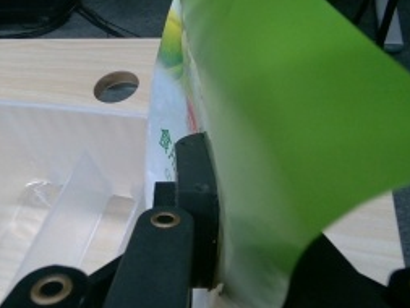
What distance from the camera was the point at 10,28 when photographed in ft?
5.13

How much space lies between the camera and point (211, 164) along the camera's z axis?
0.291 ft

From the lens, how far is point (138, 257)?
0.06 meters

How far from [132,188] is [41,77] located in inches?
8.48

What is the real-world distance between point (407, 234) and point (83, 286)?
0.99 metres

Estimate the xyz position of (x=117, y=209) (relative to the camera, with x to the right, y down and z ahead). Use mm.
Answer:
(-70, 45, 279)

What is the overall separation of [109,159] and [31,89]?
0.20 meters

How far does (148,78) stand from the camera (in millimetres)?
375

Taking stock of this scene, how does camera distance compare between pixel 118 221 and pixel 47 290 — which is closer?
pixel 47 290

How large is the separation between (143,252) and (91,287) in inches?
0.42

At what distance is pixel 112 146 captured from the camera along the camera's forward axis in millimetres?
238

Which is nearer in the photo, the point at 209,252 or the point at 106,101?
the point at 209,252

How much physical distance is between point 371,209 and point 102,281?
0.24 m

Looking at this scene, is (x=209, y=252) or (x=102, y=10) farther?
(x=102, y=10)

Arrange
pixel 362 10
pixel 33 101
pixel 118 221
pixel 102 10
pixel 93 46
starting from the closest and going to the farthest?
pixel 118 221, pixel 33 101, pixel 93 46, pixel 362 10, pixel 102 10

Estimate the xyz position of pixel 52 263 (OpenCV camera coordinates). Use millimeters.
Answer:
(-101, 72, 226)

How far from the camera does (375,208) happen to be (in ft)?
0.87

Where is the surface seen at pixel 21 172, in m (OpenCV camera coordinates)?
(-0.154, 0.016, 0.283)

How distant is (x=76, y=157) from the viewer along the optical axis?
25.9cm

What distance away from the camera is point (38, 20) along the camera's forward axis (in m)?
1.57

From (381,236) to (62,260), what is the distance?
219 mm

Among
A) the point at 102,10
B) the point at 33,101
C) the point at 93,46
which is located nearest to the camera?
the point at 33,101

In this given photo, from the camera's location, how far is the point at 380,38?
40.32 inches
